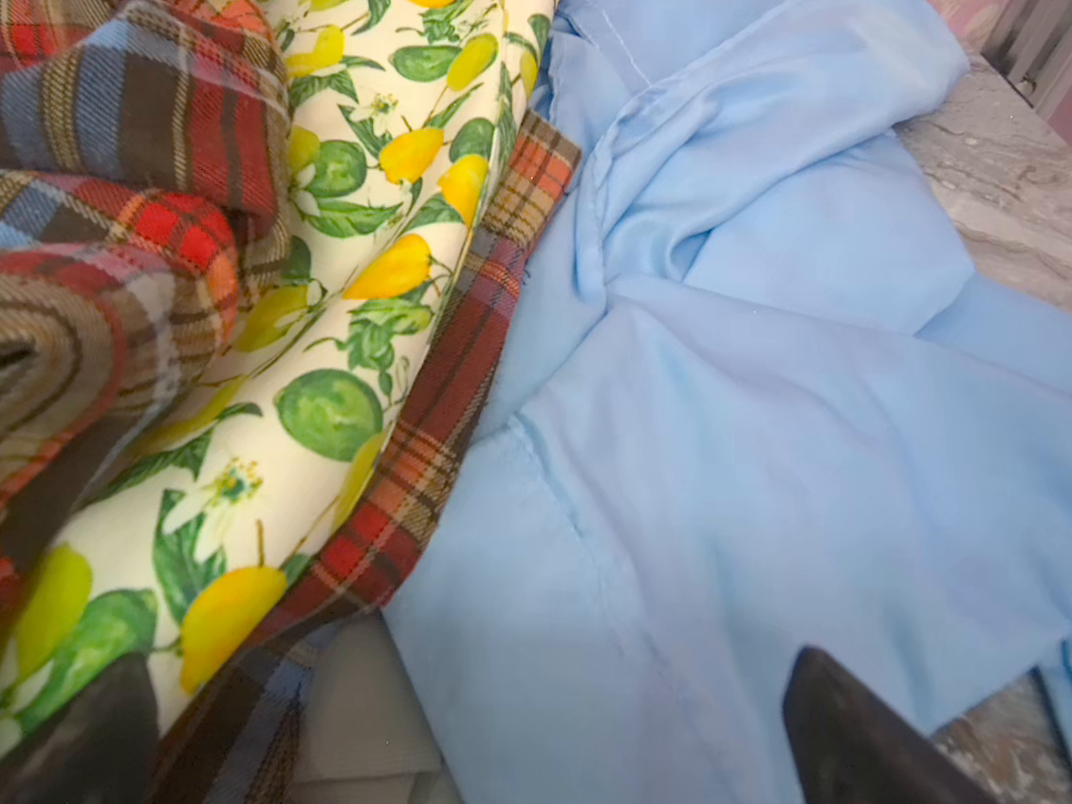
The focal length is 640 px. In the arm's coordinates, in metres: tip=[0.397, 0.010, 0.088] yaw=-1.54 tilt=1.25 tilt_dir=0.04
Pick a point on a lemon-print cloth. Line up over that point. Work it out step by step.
Lemon-print cloth: pixel (412, 13)
Spot straight below the gripper: (467, 783)
Gap right in the picture ≈ -0.014 m
Gap up in the picture ≈ 0.200 m
Picture right, in the arm's axes = (cos(yaw), sin(yaw)) = (cos(-1.54), sin(-1.54)) = (0.031, -1.000)
Picture up, in the arm's axes = (-sin(yaw), cos(yaw)) = (1.000, 0.031)
Move = gap right × picture right + gap up × picture up = -0.014 × (0.031, -1.000) + 0.200 × (1.000, 0.031) = (0.200, 0.020) m
Goal = tip + move = (0.397, 0.010) + (0.200, 0.020) = (0.597, 0.030) m
Distance to move = √(0.200² + 0.020²) = 0.201 m
Lined up before moving (within 0.02 m)? 0.201 ≥ 0.02, so no
